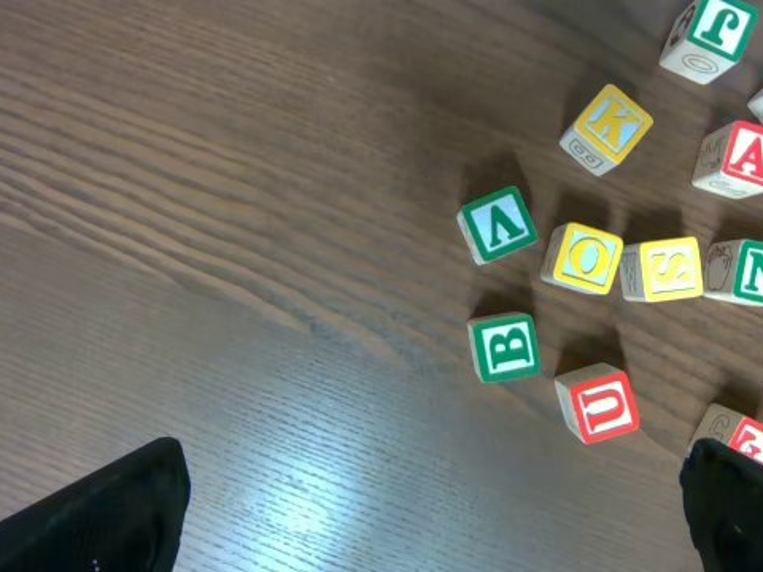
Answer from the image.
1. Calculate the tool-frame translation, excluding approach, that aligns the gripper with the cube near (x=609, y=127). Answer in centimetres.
Right: 8.9 cm, up: 3.0 cm.
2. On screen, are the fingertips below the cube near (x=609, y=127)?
Yes.
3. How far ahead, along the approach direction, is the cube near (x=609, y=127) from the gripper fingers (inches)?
~7.7 in.
